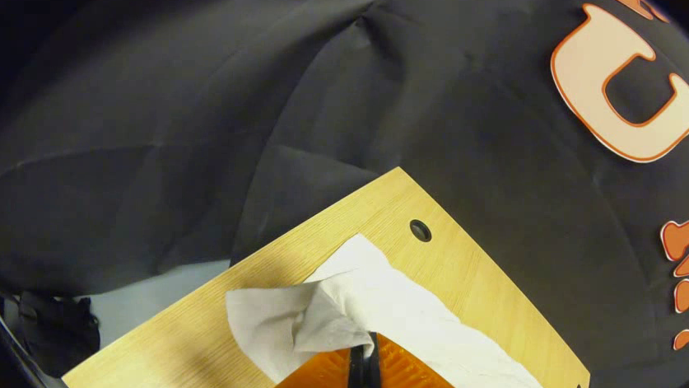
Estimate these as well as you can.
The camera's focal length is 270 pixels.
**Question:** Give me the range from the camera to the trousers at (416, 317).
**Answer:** It's roughly 348 mm from the lens.

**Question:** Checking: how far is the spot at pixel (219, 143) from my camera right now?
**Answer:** That's 515 mm.

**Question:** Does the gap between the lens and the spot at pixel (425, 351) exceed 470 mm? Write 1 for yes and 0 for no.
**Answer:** 0

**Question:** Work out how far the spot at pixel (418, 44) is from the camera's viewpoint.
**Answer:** 430 mm.

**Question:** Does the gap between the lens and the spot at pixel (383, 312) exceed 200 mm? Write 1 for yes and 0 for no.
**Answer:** 1

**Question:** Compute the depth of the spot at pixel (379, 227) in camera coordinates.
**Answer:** It's about 497 mm away.

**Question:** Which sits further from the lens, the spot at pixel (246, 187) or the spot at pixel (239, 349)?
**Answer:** It would be the spot at pixel (246, 187).

